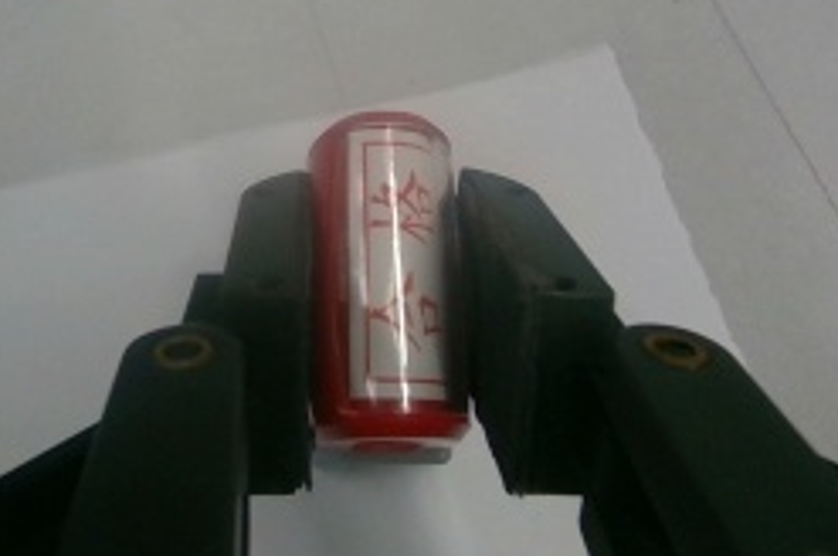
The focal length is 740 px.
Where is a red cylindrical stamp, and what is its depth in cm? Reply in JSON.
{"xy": [391, 391], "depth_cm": 8.3}
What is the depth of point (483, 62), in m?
0.165
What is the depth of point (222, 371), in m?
0.066
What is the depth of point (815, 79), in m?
0.164
